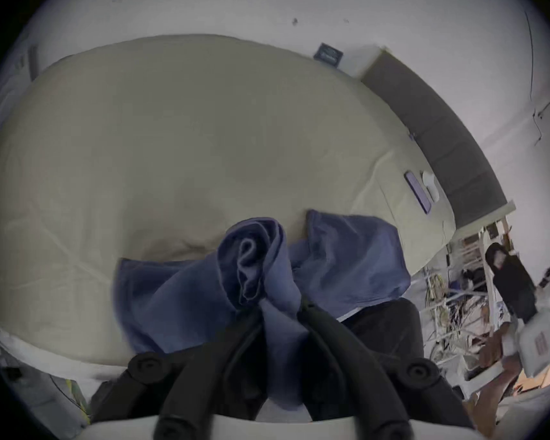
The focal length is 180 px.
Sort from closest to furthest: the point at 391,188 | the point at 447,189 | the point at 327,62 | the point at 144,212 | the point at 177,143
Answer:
the point at 144,212
the point at 177,143
the point at 391,188
the point at 447,189
the point at 327,62

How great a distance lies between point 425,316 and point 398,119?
1.481 m

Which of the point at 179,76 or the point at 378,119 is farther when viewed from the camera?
the point at 378,119

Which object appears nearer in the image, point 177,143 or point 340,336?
point 340,336

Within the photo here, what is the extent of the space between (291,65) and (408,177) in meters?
0.643

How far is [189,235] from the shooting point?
21.2 cm

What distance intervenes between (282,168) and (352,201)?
0.158 metres

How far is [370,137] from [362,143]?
0.077 meters

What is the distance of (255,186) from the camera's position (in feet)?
0.905

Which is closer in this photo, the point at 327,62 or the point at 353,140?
the point at 353,140

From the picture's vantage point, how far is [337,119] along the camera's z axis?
0.475 metres

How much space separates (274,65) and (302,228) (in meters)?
0.638

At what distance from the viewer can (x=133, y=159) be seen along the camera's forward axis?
217 millimetres

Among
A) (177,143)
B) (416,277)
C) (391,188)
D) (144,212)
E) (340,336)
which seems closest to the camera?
(340,336)

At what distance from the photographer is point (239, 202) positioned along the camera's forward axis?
256 mm

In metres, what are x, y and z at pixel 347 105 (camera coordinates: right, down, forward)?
(0.264, -0.432, 0.561)

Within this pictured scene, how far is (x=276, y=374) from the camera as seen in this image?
68mm

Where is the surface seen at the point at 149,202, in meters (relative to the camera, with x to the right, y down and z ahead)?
(-0.167, -0.023, 0.207)

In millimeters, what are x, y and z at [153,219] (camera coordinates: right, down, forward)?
(-154, 0, 202)

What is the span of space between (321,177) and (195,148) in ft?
0.771

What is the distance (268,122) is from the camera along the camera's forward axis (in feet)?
1.149

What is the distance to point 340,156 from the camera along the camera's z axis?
0.394 metres

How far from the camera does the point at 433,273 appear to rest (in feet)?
3.858
